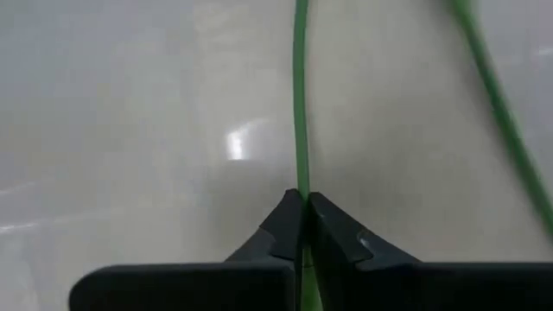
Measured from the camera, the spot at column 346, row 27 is 11.9 cm away.
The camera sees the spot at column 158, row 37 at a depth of 13.1 cm.
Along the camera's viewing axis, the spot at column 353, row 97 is 12.0 cm out.
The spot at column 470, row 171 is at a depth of 11.5 cm.
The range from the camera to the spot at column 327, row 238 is 7.5 cm.
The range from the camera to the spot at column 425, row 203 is 11.9 cm.
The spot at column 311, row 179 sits 12.5 cm from the camera.
